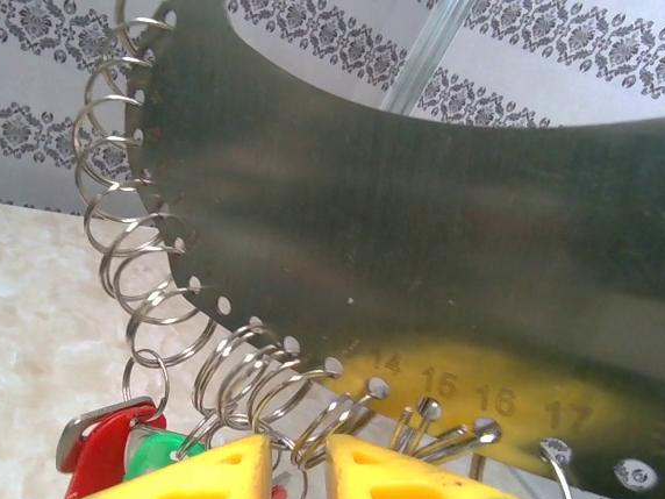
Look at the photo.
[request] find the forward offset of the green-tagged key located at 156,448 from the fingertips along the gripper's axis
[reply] 1.1 centimetres
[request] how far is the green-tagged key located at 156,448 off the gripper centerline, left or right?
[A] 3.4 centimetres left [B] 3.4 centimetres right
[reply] A
